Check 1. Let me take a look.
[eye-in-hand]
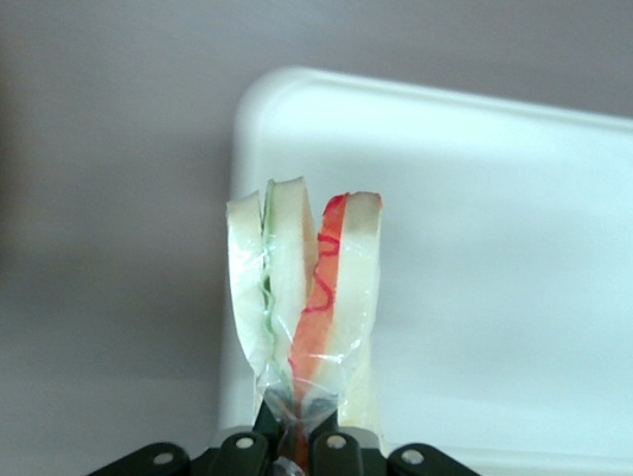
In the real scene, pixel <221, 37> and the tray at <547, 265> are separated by 23.6 cm, point to point.
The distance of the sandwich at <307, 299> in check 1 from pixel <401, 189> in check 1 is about 16.0 cm.
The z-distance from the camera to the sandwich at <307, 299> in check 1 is 12.7 cm.
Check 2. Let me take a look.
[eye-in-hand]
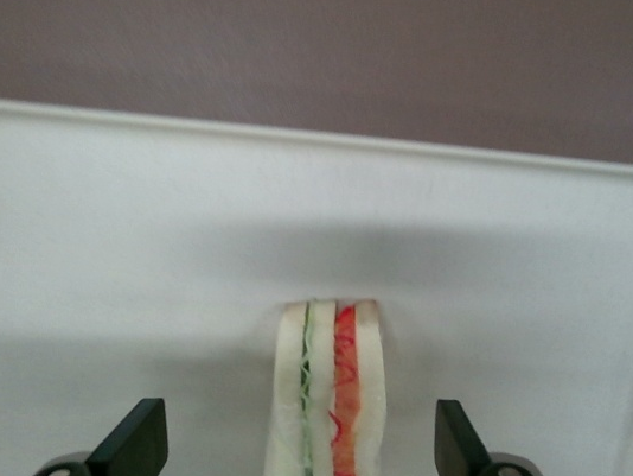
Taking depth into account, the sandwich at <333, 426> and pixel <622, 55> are 21.9 cm apart.
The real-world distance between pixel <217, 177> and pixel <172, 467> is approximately 15.6 cm.
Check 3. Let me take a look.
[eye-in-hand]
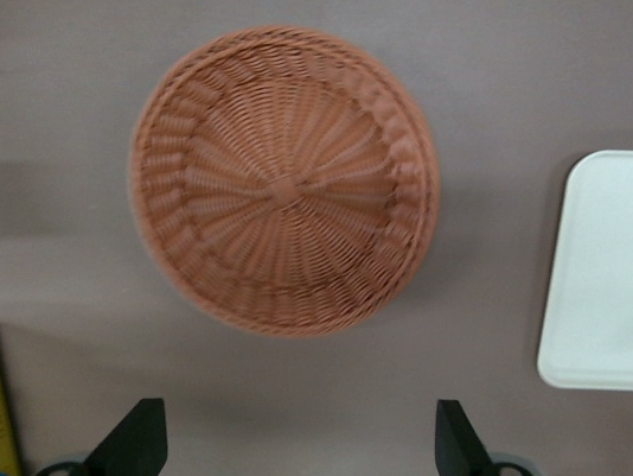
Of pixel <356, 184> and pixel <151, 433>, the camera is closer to pixel <151, 433>.
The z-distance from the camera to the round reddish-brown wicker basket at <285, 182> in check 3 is 48.0 cm.
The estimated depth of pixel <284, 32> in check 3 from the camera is 40.1 cm.
